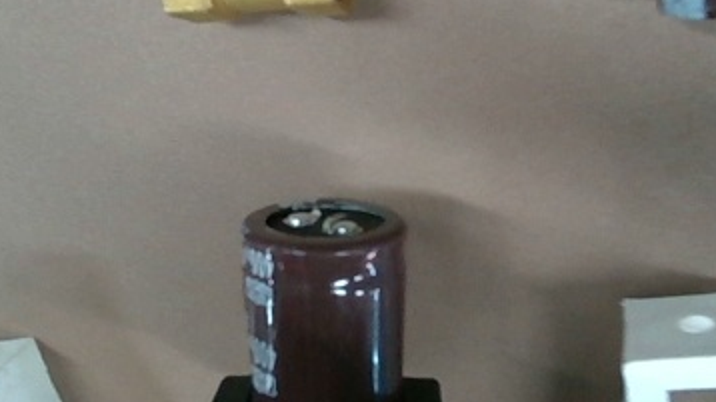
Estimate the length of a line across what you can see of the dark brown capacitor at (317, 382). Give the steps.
True size ≈ 2.6 cm
Endpoints: (253, 382), (401, 382)
Size in pixels = 401 - 253 = 148 px
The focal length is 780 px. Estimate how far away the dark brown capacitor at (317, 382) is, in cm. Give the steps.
Depth = focal length × true size / size in pixels = 780 × 2.6 / 148 = 13.7 cm
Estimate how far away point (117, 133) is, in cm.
18.3
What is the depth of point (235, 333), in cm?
19.3
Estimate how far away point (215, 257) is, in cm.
18.8
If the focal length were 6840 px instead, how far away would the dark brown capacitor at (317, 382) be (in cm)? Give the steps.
Depth = focal length × true size / size in pixels = 6840 × 2.6 / 148 = 120.2 cm
